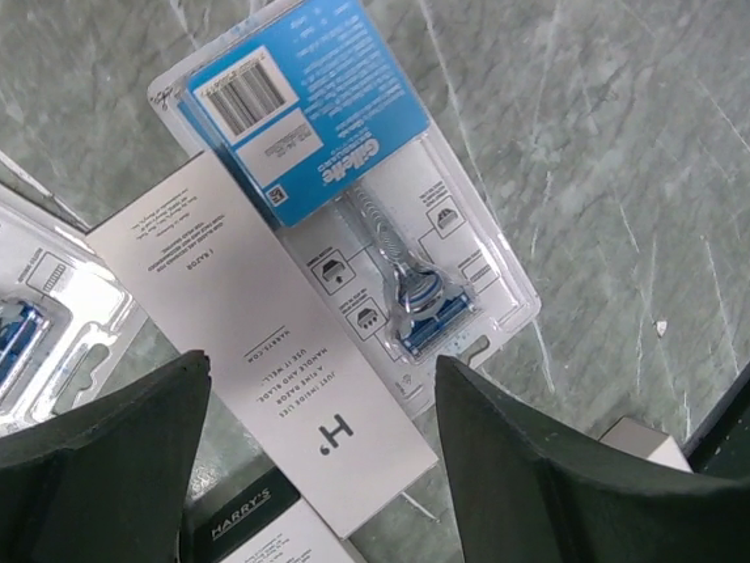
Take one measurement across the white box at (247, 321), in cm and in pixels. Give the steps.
Physical span ≈ 16.2 cm
Edges: (147, 192), (387, 501)
Apparent span = √((387 − 147)² + (501 − 192)²) = 391 px
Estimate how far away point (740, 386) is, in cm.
32.8
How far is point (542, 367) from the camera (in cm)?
28.4
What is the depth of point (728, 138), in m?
0.299
